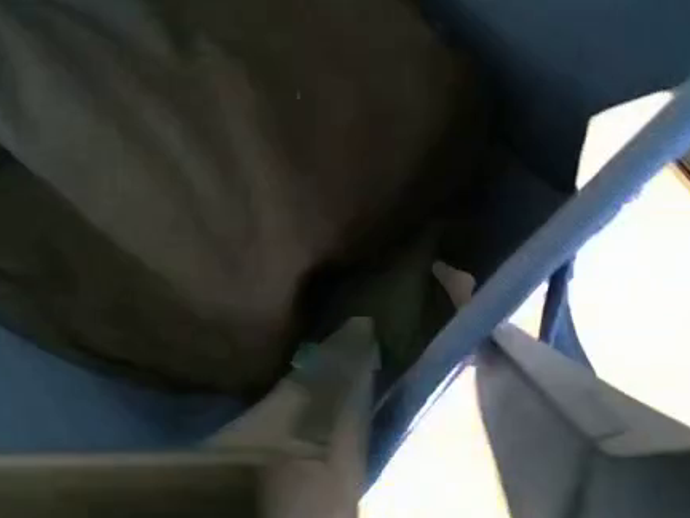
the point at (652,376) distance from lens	29 centimeters
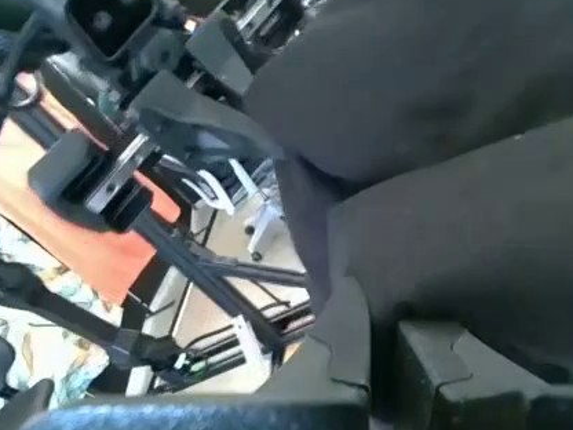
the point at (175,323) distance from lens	296 centimeters
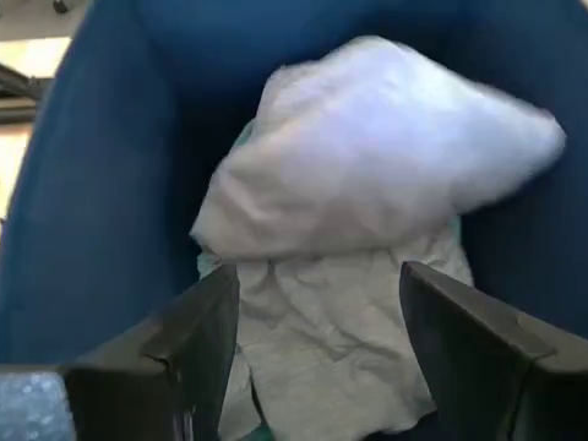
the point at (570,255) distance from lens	24 centimeters
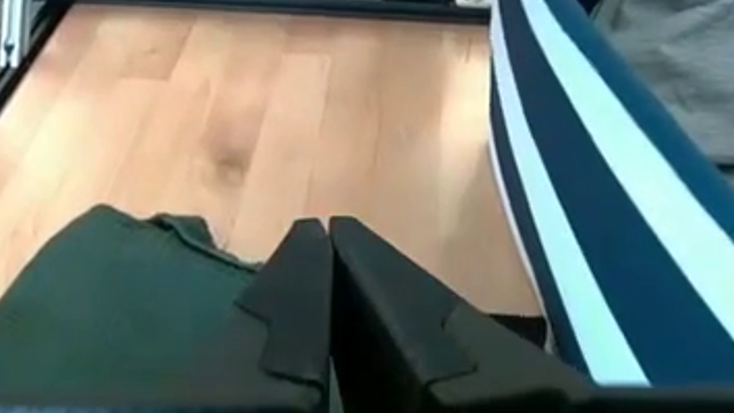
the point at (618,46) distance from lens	41 centimeters
